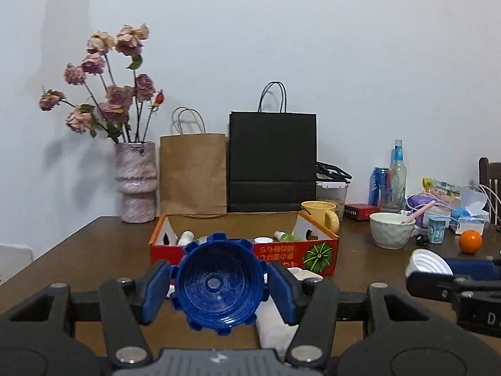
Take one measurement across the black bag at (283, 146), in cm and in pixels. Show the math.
Actual size: about 25.6 cm
Opposite edges: (229, 146), (316, 147)
Apparent size = sqrt((316 - 229)^2 + (147 - 146)^2) = 87 px
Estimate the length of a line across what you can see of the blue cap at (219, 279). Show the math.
Actual size: about 5.2 cm
Opposite edges: (217, 333), (221, 232)
Apparent size = sqrt((221 - 217)^2 + (333 - 232)^2) = 101 px
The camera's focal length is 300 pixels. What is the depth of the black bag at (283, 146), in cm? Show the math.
Depth = focal length * actual size / apparent size = 300 * 25.6 / 87 = 88.3 cm
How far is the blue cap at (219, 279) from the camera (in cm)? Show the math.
Depth = focal length * actual size / apparent size = 300 * 5.2 / 101 = 15.4 cm
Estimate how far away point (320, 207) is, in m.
0.76
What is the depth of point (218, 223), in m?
0.71
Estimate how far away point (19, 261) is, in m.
1.02
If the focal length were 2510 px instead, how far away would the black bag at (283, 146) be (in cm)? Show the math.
Depth = focal length * actual size / apparent size = 2510 * 25.6 / 87 = 738.6 cm
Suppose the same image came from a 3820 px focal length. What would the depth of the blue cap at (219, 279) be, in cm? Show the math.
Depth = focal length * actual size / apparent size = 3820 * 5.2 / 101 = 196.7 cm
